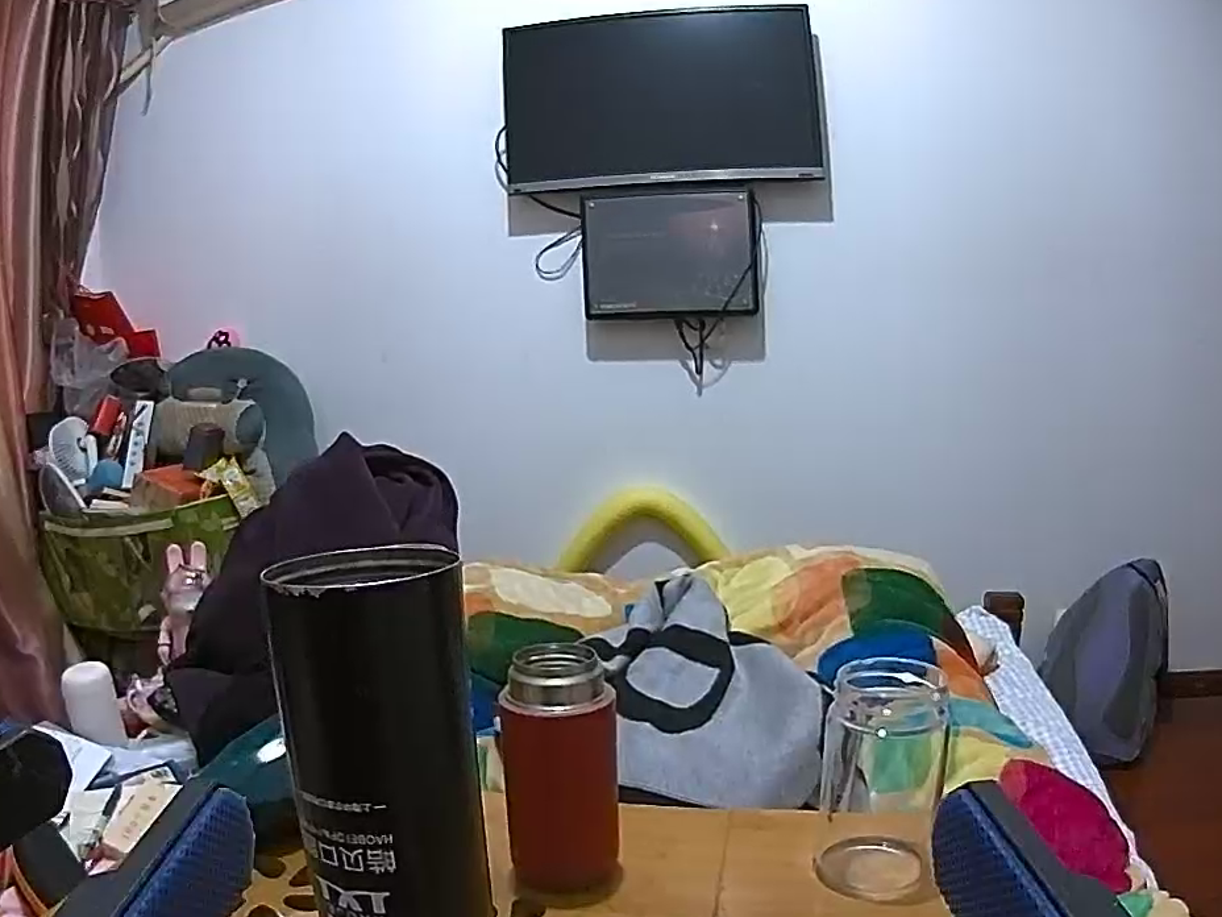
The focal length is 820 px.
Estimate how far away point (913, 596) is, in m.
1.015
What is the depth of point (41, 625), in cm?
172.1
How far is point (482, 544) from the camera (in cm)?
207.6
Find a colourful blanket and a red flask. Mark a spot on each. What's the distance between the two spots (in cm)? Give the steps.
Colourful blanket: pixel (815, 611), depth ~ 104.9 cm
Red flask: pixel (558, 770), depth ~ 39.9 cm
Offset in the image plane ~ 32.1 cm
Depth offset = 104.9 - 39.9 = 65.0 cm
Distance = sqrt(offset in the image plane**2 + depth offset**2) = sqrt(32.1**2 + 65.0**2) = 72.5 cm
